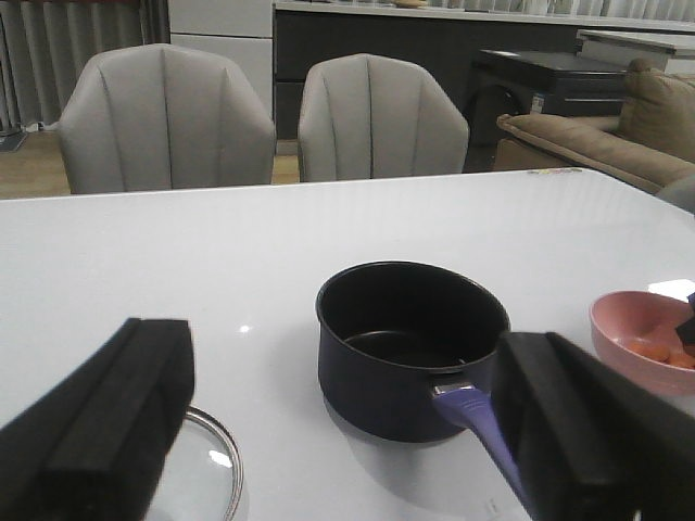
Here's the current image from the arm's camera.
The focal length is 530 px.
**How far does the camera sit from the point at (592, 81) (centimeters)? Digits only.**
202.1

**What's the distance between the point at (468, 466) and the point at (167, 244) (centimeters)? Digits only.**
49.1

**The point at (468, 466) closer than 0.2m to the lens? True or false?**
False.

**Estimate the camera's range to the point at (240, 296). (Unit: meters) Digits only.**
0.628

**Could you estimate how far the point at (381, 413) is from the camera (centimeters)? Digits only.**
42.9

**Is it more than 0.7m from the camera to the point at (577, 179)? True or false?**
True.

